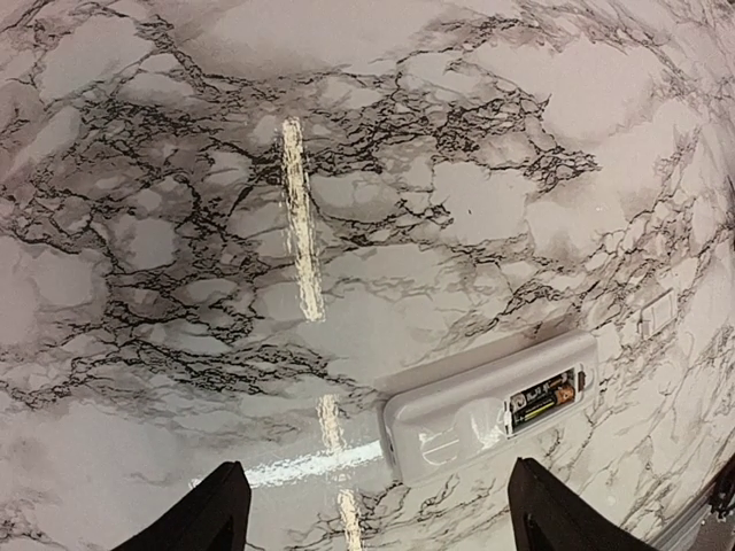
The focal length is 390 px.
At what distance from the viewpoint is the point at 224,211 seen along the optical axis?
15.0cm

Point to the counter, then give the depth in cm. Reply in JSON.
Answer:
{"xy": [172, 230], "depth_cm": 14.4}

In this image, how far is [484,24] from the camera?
183mm

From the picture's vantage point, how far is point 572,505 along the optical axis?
0.211 feet

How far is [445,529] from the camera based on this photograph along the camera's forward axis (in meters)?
0.19

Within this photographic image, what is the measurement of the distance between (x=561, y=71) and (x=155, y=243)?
9.74 inches

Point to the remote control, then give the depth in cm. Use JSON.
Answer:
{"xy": [459, 419], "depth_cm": 16.6}

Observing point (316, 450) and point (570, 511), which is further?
point (316, 450)

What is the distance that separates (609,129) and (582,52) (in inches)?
2.26

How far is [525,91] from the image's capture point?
7.61 inches

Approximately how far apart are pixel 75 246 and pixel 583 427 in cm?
30.6

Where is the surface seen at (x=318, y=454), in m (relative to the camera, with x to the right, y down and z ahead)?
(-0.026, 0.080, 0.168)

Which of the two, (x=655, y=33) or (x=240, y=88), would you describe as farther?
(x=655, y=33)

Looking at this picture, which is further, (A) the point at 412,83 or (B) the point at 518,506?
(A) the point at 412,83

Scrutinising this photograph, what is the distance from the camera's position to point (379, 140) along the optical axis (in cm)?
16.9

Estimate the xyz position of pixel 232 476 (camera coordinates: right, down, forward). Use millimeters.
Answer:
(-36, 49, 85)

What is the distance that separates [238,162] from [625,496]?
377 mm

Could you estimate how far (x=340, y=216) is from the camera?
166mm

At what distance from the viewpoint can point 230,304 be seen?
153 millimetres
